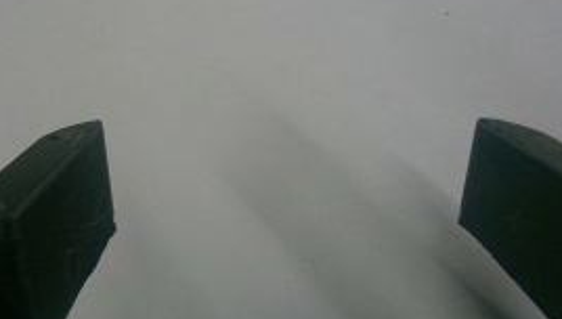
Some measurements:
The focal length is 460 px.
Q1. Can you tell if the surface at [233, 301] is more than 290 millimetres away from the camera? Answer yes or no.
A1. no

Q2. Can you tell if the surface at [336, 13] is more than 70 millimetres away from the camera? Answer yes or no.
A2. yes

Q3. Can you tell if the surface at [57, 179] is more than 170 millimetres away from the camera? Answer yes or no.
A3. no

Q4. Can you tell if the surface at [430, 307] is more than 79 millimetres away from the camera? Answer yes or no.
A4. yes

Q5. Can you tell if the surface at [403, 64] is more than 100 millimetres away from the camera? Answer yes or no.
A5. yes

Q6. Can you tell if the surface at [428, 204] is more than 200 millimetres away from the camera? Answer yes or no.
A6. no

